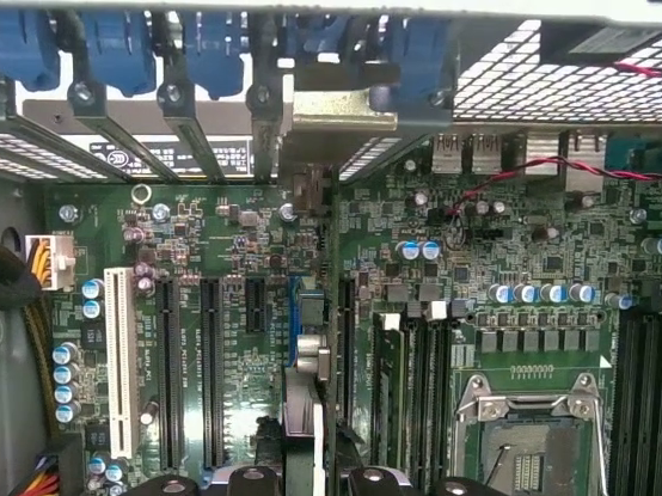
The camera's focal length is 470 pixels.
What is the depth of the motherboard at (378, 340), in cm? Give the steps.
True span ≈ 27.5 cm
Endpoints: (52, 323), (617, 354)
Apparent span = √((617 - 52)² + (354 - 323)²) = 566 px
Distance = focal length · true span / apparent span = 470 · 27.5 / 566 = 22.8 cm
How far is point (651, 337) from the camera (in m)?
0.23
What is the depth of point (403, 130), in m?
0.12
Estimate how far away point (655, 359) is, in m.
0.23
